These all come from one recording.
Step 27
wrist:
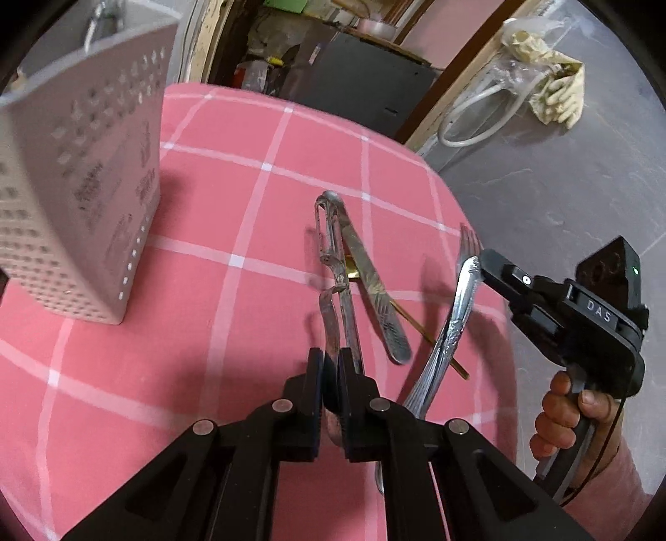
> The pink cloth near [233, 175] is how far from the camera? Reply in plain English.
193 mm, roughly.
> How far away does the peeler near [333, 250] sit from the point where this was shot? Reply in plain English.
Around 160 mm.
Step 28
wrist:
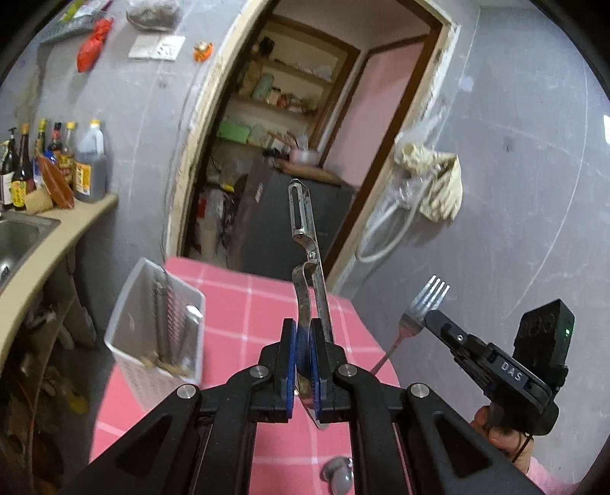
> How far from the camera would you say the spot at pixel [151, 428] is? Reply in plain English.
That's 45 mm.
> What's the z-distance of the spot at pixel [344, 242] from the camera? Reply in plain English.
It's about 1016 mm away.
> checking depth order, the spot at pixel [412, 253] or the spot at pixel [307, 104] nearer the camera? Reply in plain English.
The spot at pixel [412, 253] sits closer.
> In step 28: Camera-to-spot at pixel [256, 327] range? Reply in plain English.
About 410 mm.
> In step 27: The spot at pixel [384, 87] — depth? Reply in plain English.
About 803 mm from the camera.
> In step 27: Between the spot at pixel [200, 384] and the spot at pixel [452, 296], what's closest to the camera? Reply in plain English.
That would be the spot at pixel [200, 384].
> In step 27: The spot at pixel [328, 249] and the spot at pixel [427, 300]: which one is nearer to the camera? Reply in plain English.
The spot at pixel [328, 249] sits closer.
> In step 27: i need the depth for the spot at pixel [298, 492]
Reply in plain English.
The camera is 106 mm from the spot at pixel [298, 492].
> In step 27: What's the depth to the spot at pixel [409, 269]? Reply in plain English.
Maybe 221 mm.
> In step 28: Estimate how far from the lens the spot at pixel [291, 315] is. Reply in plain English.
It's about 463 mm away.
